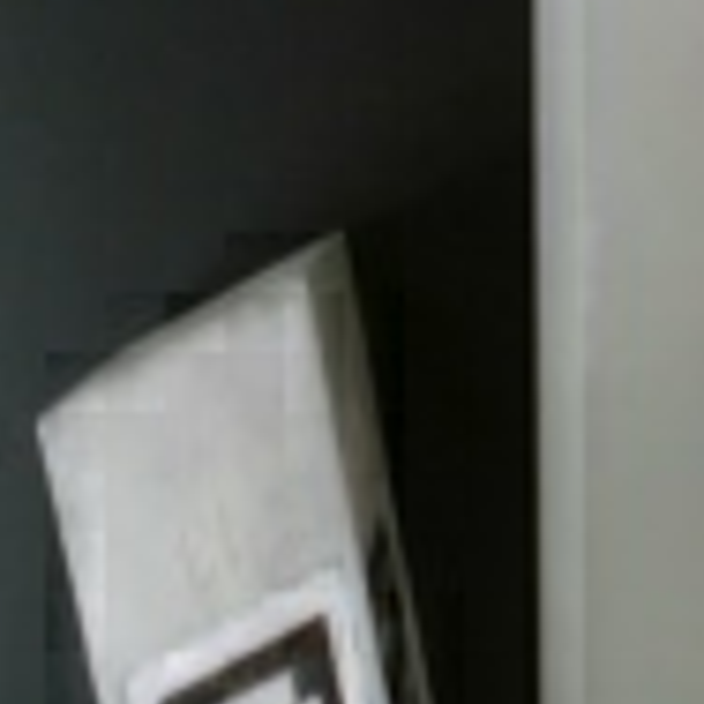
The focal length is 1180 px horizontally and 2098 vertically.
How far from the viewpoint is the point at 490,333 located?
157mm

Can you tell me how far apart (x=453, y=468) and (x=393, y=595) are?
0.62 inches

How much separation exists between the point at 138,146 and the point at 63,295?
0.015 m

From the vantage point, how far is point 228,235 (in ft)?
0.527

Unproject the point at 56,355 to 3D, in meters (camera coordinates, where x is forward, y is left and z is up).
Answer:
(0.165, 0.039, 0.000)

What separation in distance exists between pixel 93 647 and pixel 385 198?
49 mm

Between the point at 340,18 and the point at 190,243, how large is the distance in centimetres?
2.6

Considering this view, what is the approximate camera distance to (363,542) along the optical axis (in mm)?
135

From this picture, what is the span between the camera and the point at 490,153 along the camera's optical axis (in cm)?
15.5

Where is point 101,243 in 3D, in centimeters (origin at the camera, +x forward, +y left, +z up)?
(16.3, 3.2, 0.8)

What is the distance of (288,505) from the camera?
0.131 metres

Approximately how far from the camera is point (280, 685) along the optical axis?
133 millimetres

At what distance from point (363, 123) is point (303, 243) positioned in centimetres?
1.2

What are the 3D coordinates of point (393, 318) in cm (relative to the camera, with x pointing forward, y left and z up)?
(15.8, -0.5, 0.3)

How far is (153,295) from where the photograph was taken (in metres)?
0.163

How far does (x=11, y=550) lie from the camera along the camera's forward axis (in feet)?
0.550

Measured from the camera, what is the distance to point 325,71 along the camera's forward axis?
157 mm
